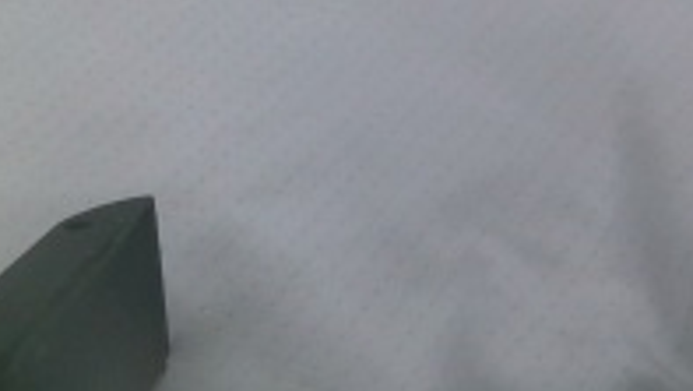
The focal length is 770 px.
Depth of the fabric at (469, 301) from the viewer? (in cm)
about 9.7 centimetres

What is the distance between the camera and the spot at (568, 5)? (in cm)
about 12.7 centimetres

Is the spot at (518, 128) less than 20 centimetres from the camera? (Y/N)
Y

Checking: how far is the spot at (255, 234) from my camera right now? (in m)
about 0.104 metres

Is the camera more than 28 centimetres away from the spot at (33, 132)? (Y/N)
N

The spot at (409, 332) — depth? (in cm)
about 9.6 centimetres

